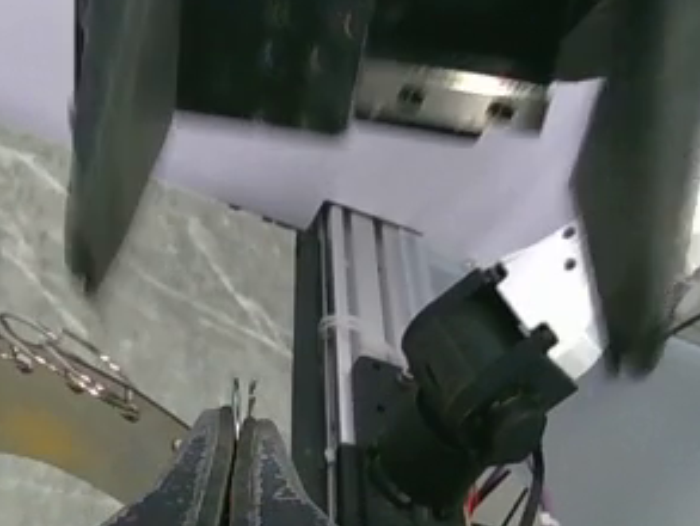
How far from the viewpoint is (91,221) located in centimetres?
13.4

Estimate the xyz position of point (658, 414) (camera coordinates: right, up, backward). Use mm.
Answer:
(257, -128, -795)

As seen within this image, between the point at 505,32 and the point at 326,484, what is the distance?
409 mm

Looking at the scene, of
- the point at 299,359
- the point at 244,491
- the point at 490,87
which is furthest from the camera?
the point at 299,359

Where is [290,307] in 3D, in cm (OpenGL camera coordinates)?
(-4.4, -3.3, -68.0)

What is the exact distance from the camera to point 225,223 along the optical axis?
725 mm

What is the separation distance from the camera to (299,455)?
576 mm

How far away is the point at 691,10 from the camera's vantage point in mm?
151

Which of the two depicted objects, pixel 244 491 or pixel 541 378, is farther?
pixel 541 378

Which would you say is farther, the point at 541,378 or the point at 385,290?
the point at 385,290

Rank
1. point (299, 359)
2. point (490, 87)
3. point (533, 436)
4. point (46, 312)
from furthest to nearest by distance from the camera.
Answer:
point (299, 359) > point (46, 312) > point (533, 436) > point (490, 87)

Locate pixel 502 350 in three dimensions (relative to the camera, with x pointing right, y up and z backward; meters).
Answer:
(0.078, -0.046, -0.488)

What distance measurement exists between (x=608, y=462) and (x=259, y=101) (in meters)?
0.58

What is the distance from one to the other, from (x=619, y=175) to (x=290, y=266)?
22.57 inches

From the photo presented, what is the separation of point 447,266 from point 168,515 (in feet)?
2.42

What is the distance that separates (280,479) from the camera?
0.11 meters

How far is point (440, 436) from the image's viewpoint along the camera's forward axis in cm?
53.8

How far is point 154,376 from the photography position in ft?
1.86

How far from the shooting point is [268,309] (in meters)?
0.67

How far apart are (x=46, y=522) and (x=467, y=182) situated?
480mm

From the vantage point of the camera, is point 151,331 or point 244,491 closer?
point 244,491

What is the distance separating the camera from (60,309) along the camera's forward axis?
0.57m

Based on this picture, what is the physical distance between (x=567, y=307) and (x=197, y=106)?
0.33m
